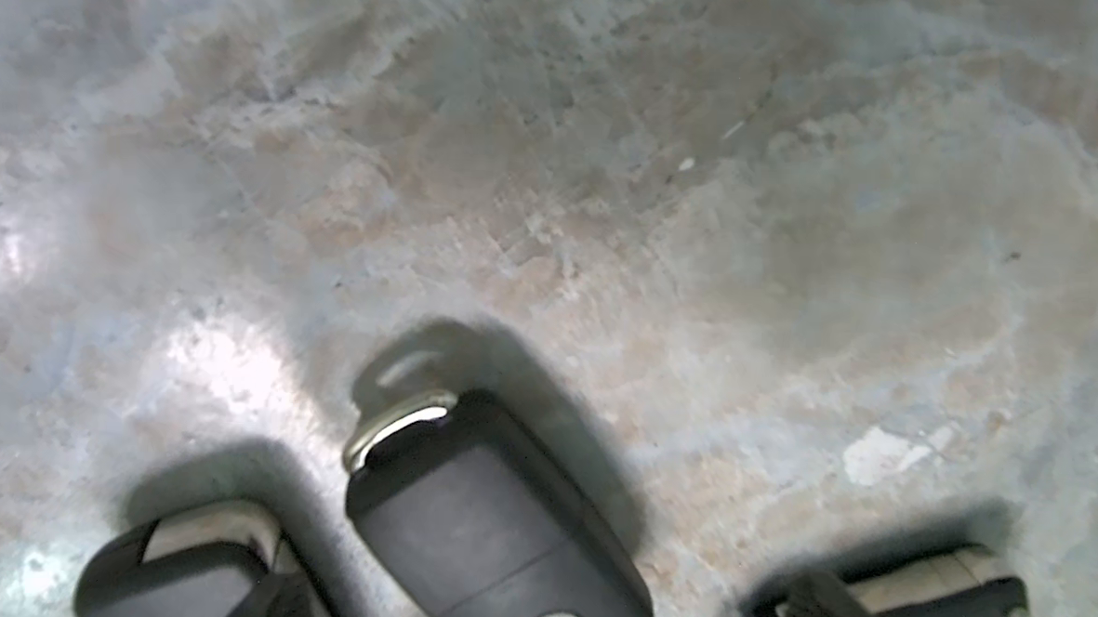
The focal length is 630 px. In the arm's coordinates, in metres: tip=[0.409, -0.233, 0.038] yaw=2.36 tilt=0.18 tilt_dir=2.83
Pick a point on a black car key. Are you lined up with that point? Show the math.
Black car key: pixel (475, 520)
Where the gripper would land: (529, 525)
Error right in the picture ≈ -0.008 m
Error up in the picture ≈ 0.001 m
Picture right, in the arm's axes = (cos(yaw), sin(yaw)) = (cos(2.36), sin(2.36)) = (-0.710, 0.704)
Picture up, in the arm's axes = (-sin(yaw), cos(yaw)) = (-0.704, -0.710)
Move = error right × picture right + error up × picture up = -0.008 × (-0.710, 0.704) + 0.001 × (-0.704, -0.710) = (0.005, -0.006) m
New position = tip + move = (0.409, -0.233) + (0.005, -0.006) = (0.414, -0.239) m
Length of the move = √(0.005² + (-0.006)²) = 0.008 m
Lined up (within 0.02 m)? 0.008 < 0.02, so yes
